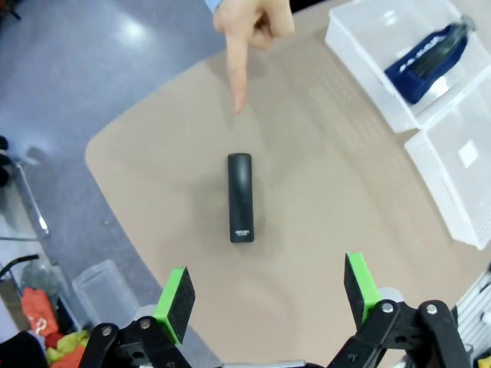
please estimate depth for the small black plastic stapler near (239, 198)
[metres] Looks like 0.331m.
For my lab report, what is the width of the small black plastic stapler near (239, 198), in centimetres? Approximately 2.8cm.
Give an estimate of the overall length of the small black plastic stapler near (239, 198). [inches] I'd put the small black plastic stapler near (239, 198) at 4.3in.
